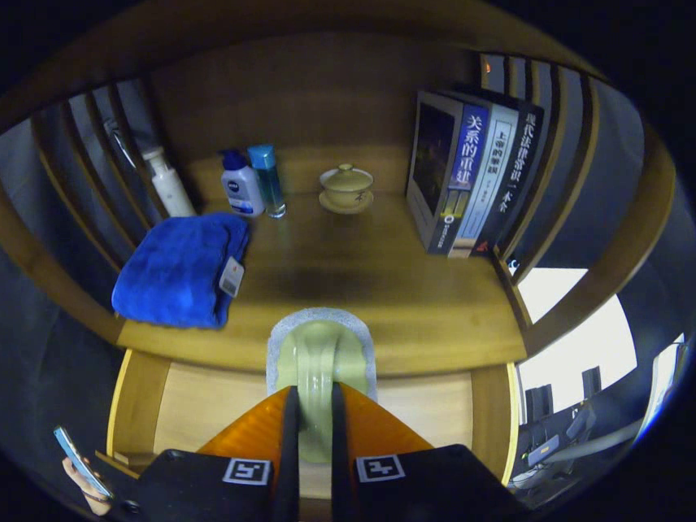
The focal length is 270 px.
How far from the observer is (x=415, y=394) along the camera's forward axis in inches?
13.73

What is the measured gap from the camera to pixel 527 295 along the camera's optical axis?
1.664 ft

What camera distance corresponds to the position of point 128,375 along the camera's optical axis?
24.7 cm

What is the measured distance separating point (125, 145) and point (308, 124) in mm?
307

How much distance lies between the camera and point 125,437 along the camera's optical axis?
187 mm

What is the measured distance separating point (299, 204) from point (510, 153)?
376 mm

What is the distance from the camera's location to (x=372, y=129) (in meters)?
0.411

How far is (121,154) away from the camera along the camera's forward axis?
26.0 cm

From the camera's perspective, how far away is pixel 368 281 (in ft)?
1.165

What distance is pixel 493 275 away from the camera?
363 millimetres

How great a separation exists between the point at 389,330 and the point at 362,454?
0.782 ft

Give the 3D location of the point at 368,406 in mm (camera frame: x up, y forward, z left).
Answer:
(-78, 107, -12)

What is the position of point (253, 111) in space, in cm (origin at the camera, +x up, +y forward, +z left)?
(29.8, 36.6, 14.9)

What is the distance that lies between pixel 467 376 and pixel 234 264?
1.358 ft

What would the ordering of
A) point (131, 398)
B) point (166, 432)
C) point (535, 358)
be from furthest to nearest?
point (535, 358), point (166, 432), point (131, 398)

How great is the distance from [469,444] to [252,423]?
0.386m

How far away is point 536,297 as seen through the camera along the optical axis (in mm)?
502

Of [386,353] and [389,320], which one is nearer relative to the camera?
[386,353]

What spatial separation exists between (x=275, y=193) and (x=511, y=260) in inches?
15.47

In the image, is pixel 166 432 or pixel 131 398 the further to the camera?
pixel 166 432

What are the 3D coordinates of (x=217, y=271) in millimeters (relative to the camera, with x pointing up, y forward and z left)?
(-12, 295, 157)

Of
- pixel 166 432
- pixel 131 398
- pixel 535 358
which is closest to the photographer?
pixel 131 398

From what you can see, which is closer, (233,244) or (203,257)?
(203,257)
